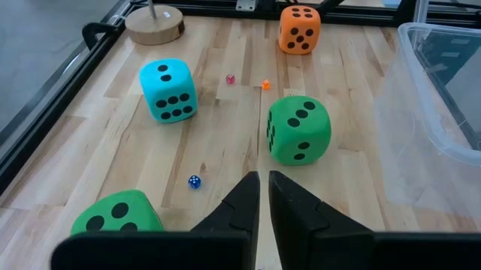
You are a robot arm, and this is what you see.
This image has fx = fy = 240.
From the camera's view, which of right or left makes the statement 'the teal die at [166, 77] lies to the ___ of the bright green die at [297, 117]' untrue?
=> right
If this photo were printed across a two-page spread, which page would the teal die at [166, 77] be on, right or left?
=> left
